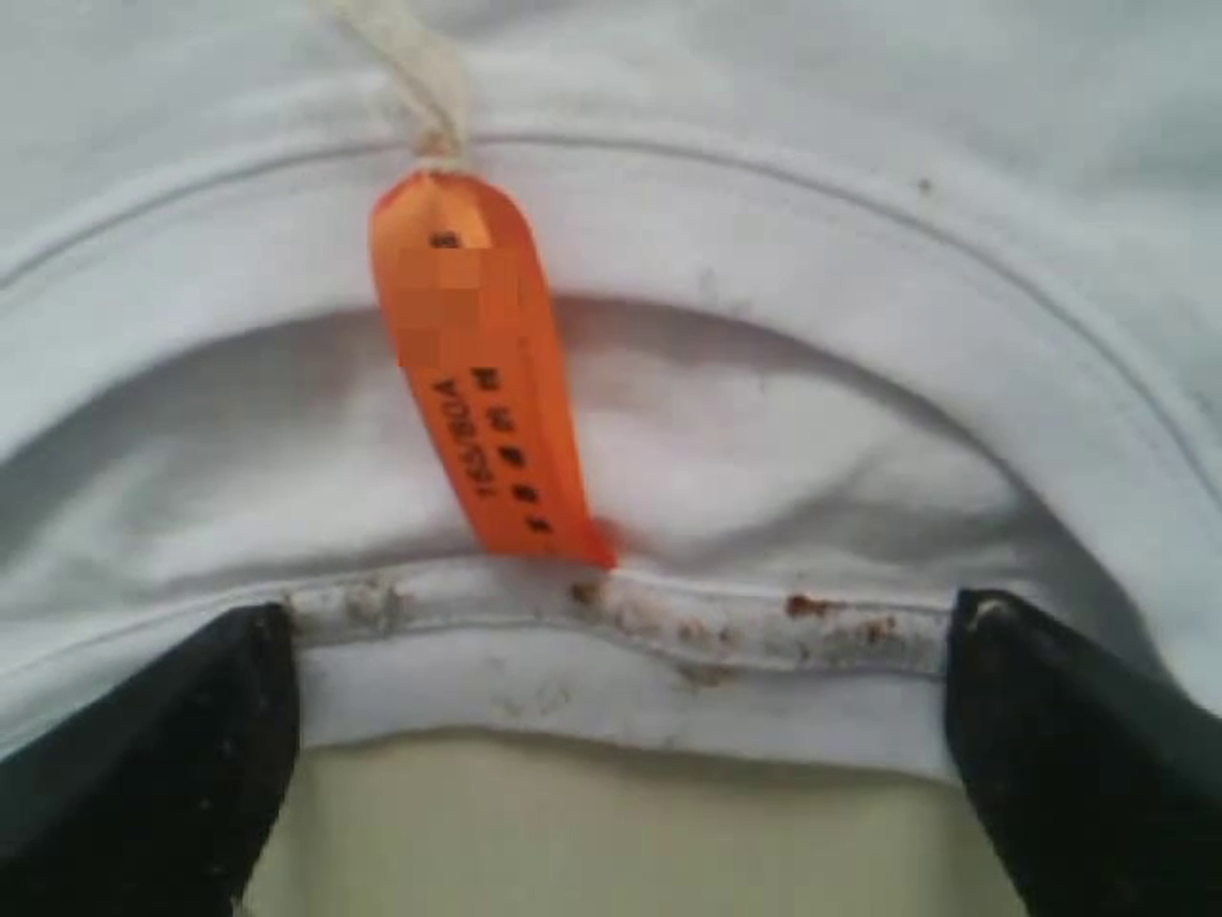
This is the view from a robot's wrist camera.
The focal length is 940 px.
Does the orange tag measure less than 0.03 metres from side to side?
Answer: yes
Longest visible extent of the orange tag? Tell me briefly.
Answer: My estimate is 0.045 metres.
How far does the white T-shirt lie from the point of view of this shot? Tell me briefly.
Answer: Maybe 0.109 metres.
